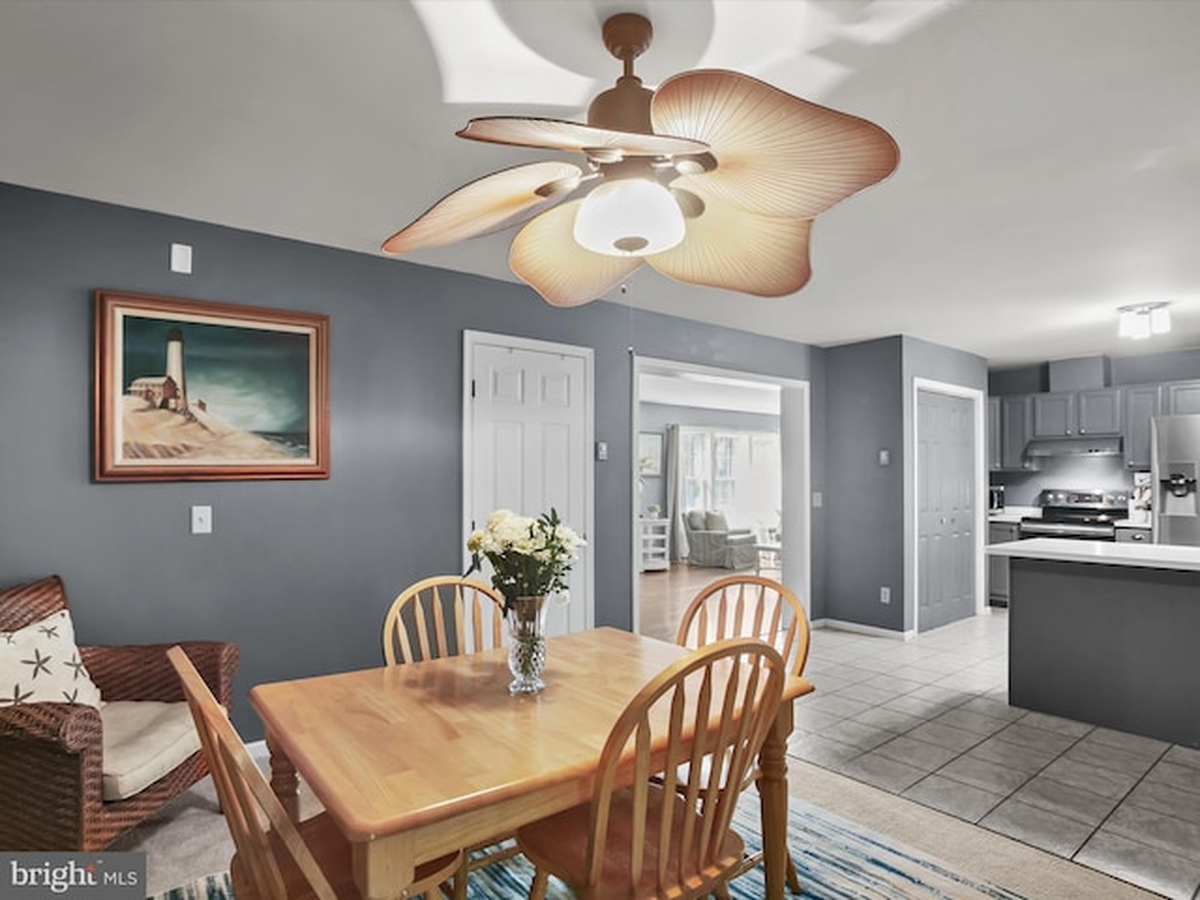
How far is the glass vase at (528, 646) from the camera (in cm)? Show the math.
Endpoints: (526, 596), (526, 694)
True size ≈ 26.6 cm
Apparent size = 694 - 596 = 98 px
Focal length ≈ 720 px
Distance = focal length · true size / apparent size = 720 · 26.6 / 98 = 195.4 cm
